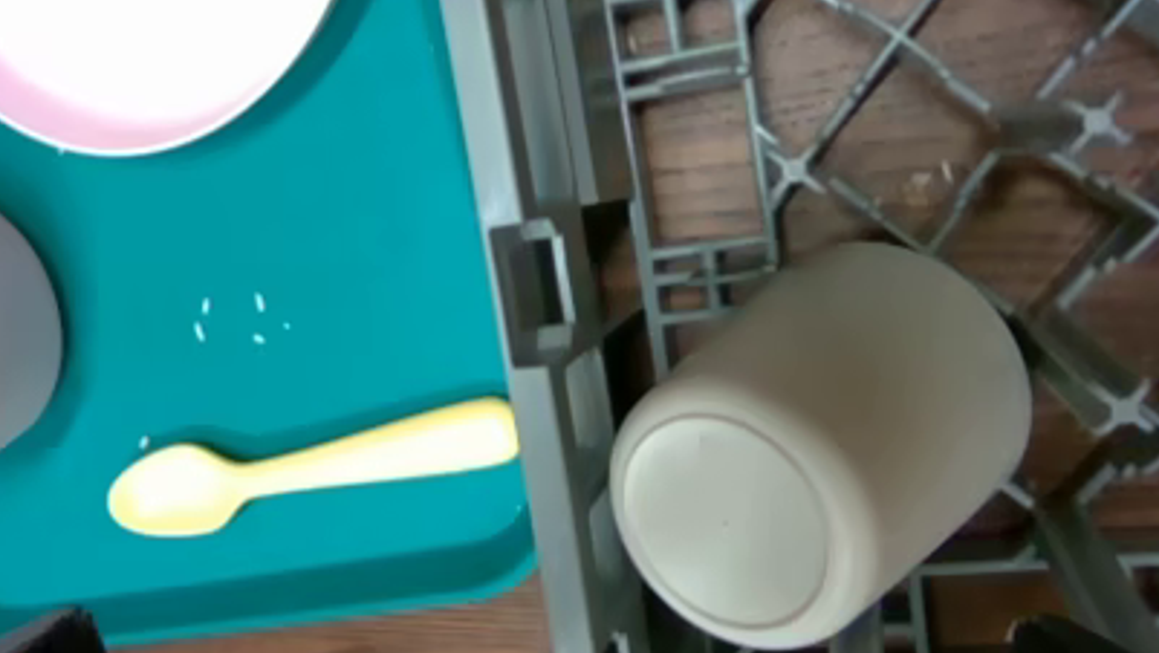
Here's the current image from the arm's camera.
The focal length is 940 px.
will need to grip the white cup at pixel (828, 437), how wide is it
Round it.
It measures about 0.06 m.
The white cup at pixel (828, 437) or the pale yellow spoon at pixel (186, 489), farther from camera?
It would be the pale yellow spoon.
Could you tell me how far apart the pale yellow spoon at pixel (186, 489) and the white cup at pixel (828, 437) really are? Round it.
I get 0.25 m.
